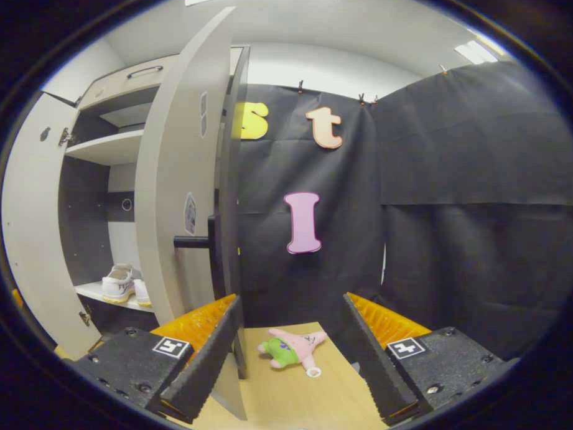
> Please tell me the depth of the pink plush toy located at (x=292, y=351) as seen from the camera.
53.4 centimetres
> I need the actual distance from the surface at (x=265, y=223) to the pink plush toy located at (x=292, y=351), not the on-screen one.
63.7 centimetres
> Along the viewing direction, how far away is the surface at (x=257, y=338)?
73.6 centimetres
